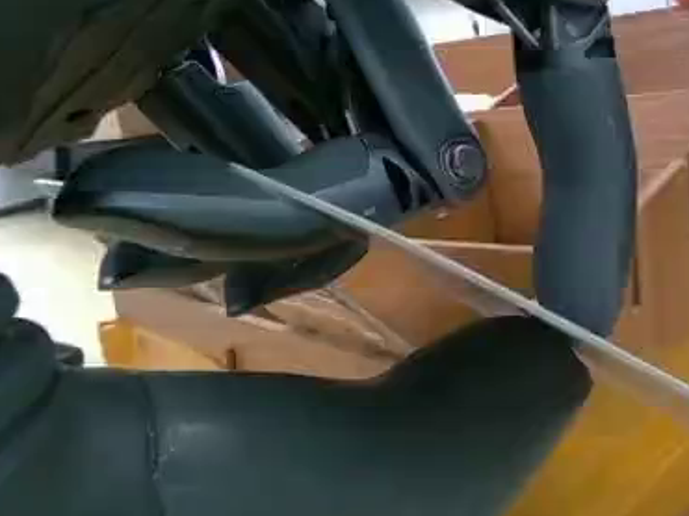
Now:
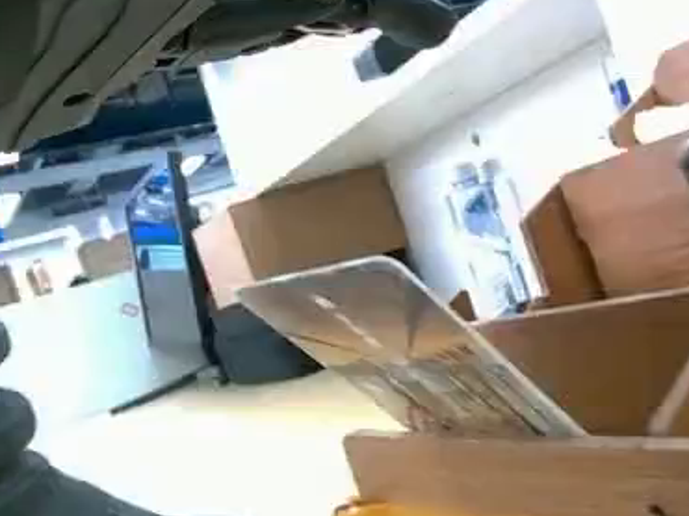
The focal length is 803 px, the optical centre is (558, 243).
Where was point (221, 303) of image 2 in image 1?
hidden
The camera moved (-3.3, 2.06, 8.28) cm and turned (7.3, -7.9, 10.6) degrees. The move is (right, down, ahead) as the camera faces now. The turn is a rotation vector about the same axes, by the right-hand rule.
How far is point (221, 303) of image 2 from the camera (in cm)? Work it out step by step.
In image 1: hidden, so can't triangulate
Depth by eye ≈ 109.3 cm
